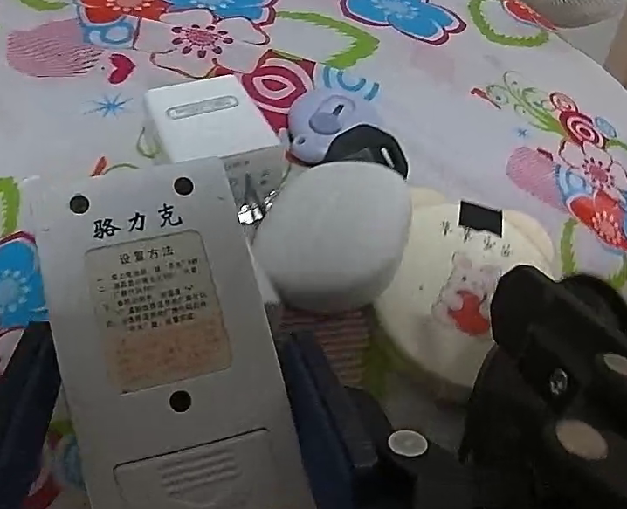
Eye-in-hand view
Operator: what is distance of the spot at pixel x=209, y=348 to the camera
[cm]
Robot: 9.3
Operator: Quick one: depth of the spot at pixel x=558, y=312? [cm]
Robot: 10.1
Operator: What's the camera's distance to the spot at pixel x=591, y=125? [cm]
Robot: 26.1
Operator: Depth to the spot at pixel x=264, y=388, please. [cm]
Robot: 9.5
